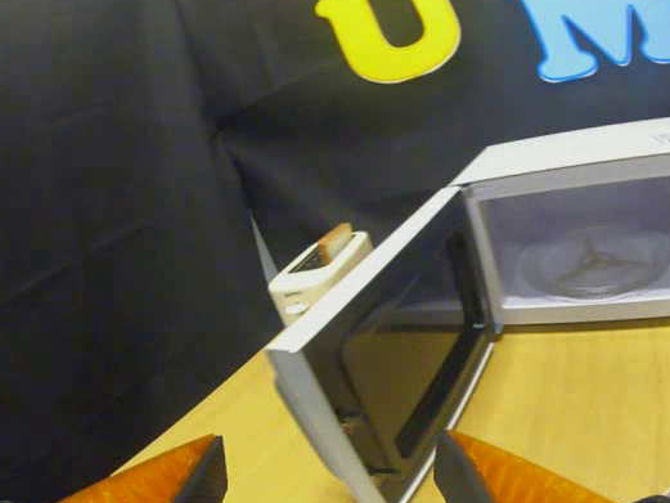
Who's closer to the camera, the surface at 255,481 or the desk at 653,402?
the desk at 653,402
What's the distance from my viewpoint to the surface at 39,41? Roughly is fine.
roughly 74 cm
Which is farther out, the surface at 530,137 or the surface at 544,434?
the surface at 530,137
Which is nearer in depth, the surface at 166,380 or the surface at 216,277?
the surface at 166,380
Give the depth of the surface at 199,93 relative to the camera. Roughly is fine.
roughly 110 cm
So how far is the desk at 653,402 from the surface at 544,434? Roughly is fine.
roughly 13 cm
